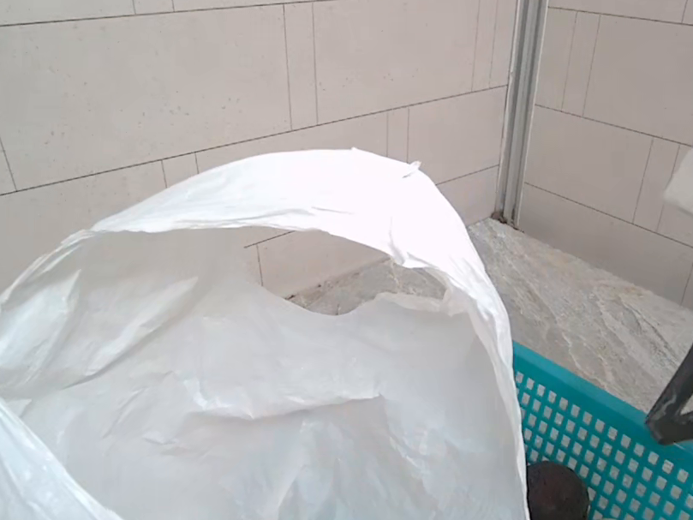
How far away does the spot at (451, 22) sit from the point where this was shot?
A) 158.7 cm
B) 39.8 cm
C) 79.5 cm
C) 79.5 cm
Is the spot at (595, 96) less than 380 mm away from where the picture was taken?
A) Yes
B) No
B) No
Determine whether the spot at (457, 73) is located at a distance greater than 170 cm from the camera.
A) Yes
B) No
B) No
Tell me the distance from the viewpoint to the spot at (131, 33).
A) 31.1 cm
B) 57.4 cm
B) 57.4 cm
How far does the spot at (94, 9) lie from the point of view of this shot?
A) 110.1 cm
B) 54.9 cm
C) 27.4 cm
B) 54.9 cm
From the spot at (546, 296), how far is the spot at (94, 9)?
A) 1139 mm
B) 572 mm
B) 572 mm
